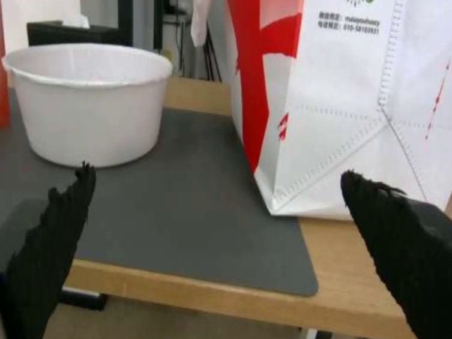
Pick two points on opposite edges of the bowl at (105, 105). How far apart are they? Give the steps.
Actual size ~ 18.5 cm
Endpoints: (19, 105), (162, 105)
Size in pixels = 162 - 19 = 143 px
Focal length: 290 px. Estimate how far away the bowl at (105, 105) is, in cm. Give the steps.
Depth = focal length * actual size / size in pixels = 290 * 18.5 / 143 = 37.5 cm
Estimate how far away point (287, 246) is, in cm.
31.4
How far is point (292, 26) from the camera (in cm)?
29.3
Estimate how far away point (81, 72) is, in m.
0.523
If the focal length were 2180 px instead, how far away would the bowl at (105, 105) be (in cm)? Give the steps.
Depth = focal length * actual size / size in pixels = 2180 * 18.5 / 143 = 282.0 cm
